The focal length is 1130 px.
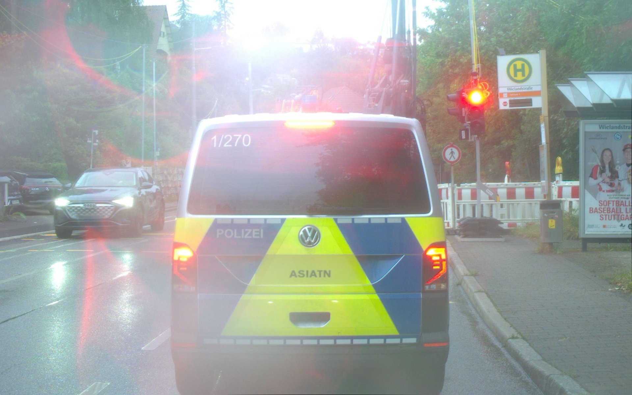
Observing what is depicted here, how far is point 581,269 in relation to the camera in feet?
52.7

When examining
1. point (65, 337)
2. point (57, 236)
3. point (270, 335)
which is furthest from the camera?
point (57, 236)

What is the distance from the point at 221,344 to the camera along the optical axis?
702 cm

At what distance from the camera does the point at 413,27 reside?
190 feet

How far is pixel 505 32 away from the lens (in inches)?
1320

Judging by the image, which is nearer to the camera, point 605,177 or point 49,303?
point 49,303

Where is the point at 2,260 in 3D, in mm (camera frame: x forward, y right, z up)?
(18749, -5176, -1108)

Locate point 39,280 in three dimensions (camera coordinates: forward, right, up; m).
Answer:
(16.10, -3.92, -1.23)

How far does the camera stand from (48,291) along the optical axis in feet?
47.9

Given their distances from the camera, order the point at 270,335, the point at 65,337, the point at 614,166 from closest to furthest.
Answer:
the point at 270,335
the point at 65,337
the point at 614,166

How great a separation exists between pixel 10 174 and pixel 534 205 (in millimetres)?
17540

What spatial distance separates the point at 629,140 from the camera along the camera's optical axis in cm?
1894

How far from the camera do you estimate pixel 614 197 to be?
62.3 ft

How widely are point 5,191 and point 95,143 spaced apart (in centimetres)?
1156

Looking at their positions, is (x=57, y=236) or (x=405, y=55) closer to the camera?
(x=57, y=236)

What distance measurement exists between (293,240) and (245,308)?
51cm

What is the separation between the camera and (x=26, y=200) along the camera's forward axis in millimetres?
34755

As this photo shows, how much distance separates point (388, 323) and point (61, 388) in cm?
269

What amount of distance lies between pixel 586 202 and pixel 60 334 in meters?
14.8

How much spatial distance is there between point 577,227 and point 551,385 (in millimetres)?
14732

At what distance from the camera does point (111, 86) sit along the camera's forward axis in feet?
145

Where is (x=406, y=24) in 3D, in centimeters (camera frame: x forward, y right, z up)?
(5806, 474, 863)

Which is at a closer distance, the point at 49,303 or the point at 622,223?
the point at 49,303
